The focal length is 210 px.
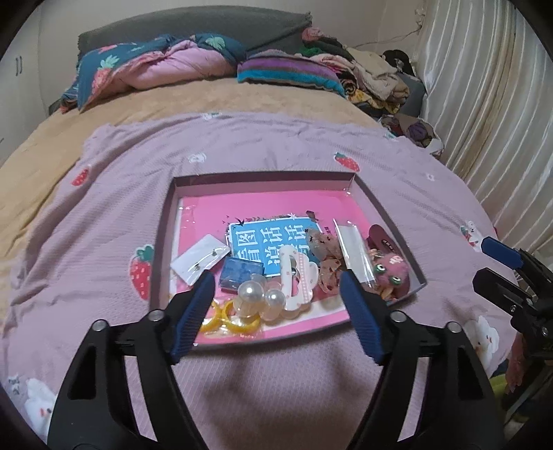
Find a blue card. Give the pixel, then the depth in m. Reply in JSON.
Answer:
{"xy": [263, 242], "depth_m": 0.262}

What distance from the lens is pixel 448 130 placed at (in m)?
1.194

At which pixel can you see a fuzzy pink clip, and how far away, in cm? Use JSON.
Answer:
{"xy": [392, 268], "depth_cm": 20.6}

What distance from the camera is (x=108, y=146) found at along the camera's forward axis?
0.349m

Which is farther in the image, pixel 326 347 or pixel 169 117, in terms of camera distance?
pixel 169 117

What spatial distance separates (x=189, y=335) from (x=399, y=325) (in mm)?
82

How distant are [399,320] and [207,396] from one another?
17.5 cm

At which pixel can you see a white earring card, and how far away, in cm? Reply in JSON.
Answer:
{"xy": [200, 258], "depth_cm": 22.3}

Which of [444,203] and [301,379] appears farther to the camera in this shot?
[444,203]

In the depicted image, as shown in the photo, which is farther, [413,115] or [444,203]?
[413,115]

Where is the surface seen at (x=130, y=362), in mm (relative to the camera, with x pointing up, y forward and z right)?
(-139, 137, -143)

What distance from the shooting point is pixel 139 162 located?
333 millimetres

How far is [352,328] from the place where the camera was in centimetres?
19.8

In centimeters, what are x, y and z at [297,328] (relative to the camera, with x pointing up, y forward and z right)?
(-10.8, 19.5, 2.1)

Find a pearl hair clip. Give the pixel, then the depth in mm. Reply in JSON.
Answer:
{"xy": [256, 294], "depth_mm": 174}

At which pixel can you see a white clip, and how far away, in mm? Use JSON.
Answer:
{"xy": [297, 277], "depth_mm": 208}

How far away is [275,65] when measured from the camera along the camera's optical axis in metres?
0.887

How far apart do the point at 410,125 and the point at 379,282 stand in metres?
1.603

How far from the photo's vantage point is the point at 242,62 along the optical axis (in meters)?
0.935

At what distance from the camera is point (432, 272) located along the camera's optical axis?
0.260m

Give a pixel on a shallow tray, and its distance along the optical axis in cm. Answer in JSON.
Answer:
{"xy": [263, 175], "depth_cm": 31.8}

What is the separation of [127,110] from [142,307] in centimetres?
78.5

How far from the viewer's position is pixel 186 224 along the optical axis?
26.9cm
